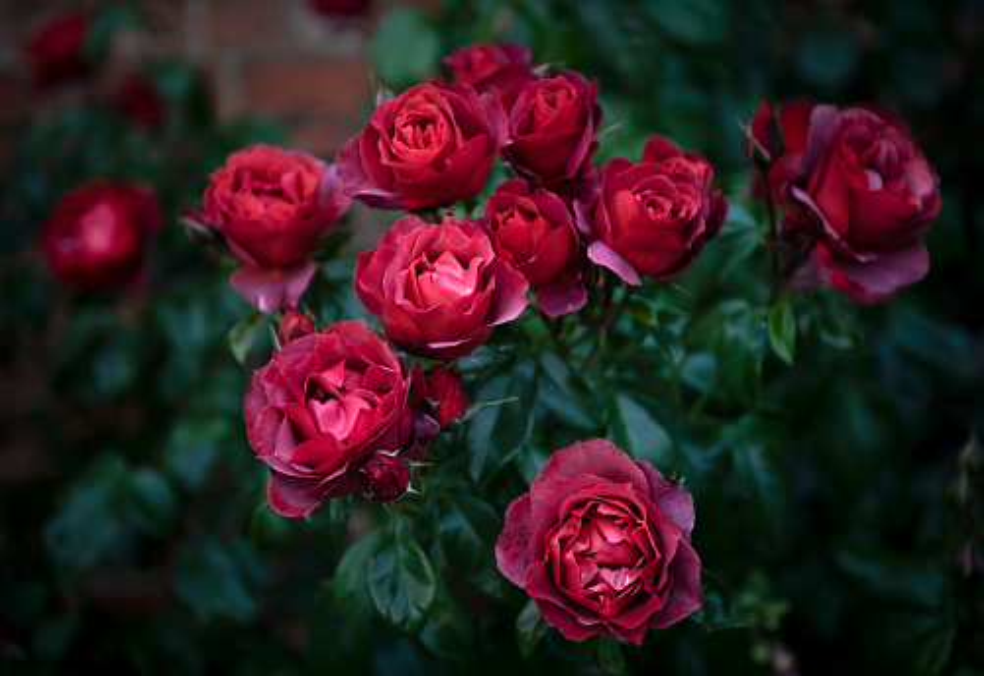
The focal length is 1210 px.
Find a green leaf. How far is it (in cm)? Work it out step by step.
Position in the image: (401, 580)
Opposite edges: (393, 517), (409, 633)
Size in pixels = √((409 - 393)² + (633 - 517)²) = 117 px
Physical size ≈ 4.3 cm
Distance = focal length × physical size / size in pixels = 1210 × 4.3 / 117 = 44.5 cm
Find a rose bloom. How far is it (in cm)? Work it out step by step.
Position in the image: (603, 545)
Opposite edges: (531, 488), (692, 612)
Size in pixels = √((692 - 531)² + (612 - 488)²) = 203 px
Physical size ≈ 6.9 cm
Distance = focal length × physical size / size in pixels = 1210 × 6.9 / 203 = 41.1 cm
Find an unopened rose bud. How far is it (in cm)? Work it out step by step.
Position in the image: (438, 394)
Opposite edges: (415, 368), (460, 415)
Size in pixels = √((460 - 415)² + (415 - 368)²) = 65 px
Physical size ≈ 2.3 cm
Distance = focal length × physical size / size in pixels = 1210 × 2.3 / 65 = 42.8 cm
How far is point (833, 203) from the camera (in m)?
0.458
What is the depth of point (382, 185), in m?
0.456
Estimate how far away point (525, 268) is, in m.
0.428
